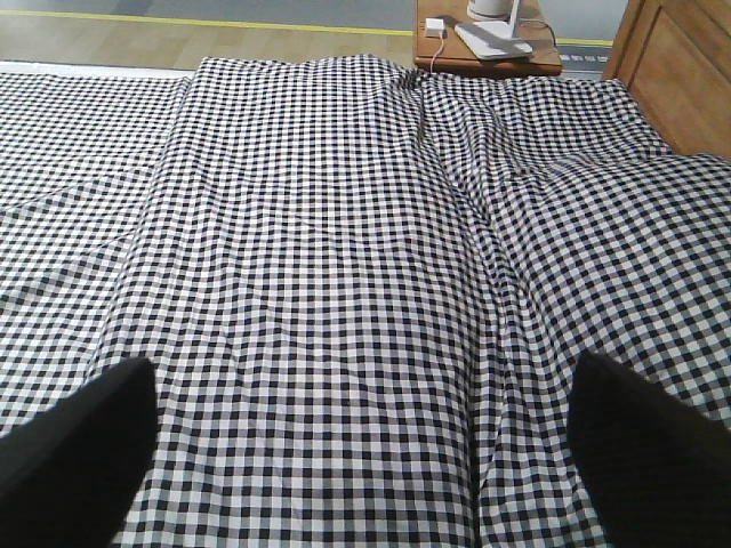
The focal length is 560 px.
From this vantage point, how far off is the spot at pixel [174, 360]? 698 mm.
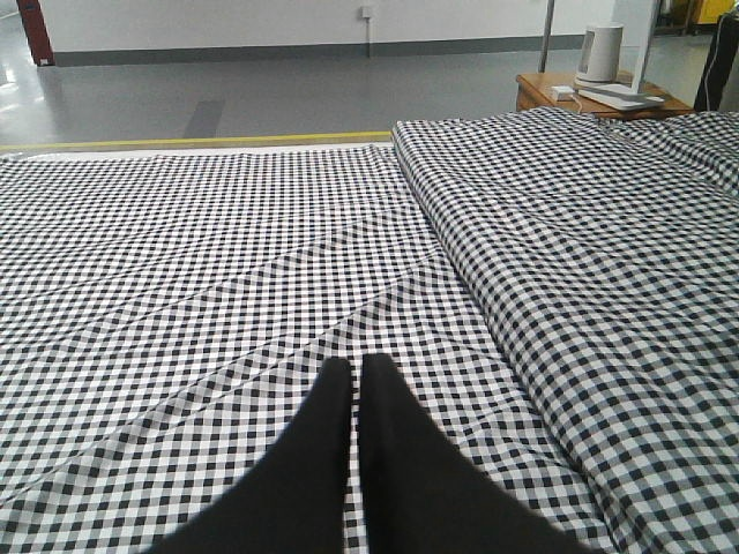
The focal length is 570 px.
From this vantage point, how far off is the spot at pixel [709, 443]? 538 mm.
